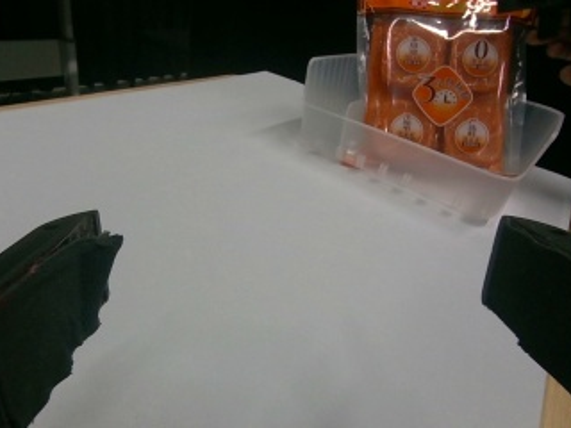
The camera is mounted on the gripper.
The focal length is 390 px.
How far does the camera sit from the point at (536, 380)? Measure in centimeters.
22.8 centimeters
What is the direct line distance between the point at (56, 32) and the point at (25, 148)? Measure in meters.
1.641 meters
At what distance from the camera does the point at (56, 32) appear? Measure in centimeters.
159.5 centimeters
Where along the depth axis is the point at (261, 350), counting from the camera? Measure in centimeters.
20.6 centimeters
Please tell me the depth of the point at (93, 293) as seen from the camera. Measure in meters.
0.077 meters
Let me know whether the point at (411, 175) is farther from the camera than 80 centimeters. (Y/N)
N
